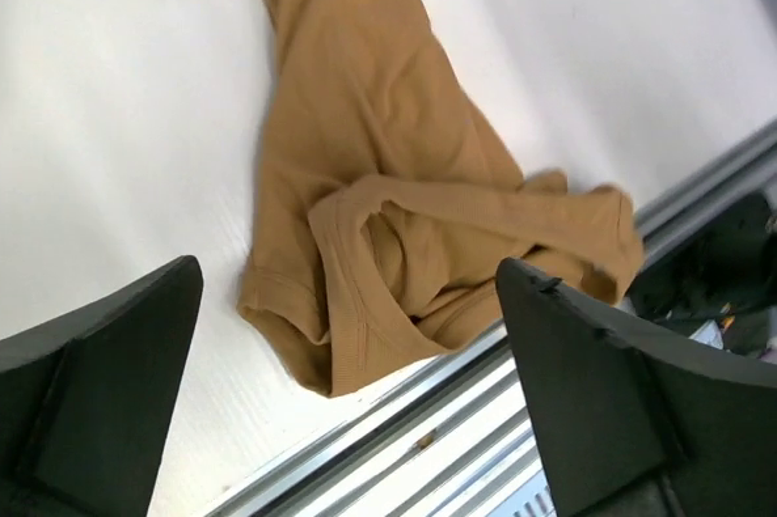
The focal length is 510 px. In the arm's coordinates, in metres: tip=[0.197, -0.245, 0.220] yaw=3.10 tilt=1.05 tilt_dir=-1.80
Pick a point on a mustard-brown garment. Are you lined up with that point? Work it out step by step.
Mustard-brown garment: at (393, 202)
Where the gripper would land if it went straight down: (260, 278)
Gap right in the picture ≈ 0.081 m
Gap up in the picture ≈ 0.051 m
Picture right, in the arm's axes = (cos(yaw), sin(yaw)) = (cos(3.10), sin(3.10)) = (-0.999, 0.042)
Picture up, in the arm's axes = (-sin(yaw), cos(yaw)) = (-0.042, -0.999)
Move = gap right × picture right + gap up × picture up = 0.081 × (-0.999, 0.042) + 0.051 × (-0.042, -0.999) = (-0.083, -0.048) m
Goal = tip + move = (0.197, -0.245) + (-0.083, -0.048) = (0.114, -0.293) m
Length of the move = √((-0.083)² + (-0.048)²) = 0.096 m
Lined up (within 0.02 m)? 0.096 ≥ 0.02, so no
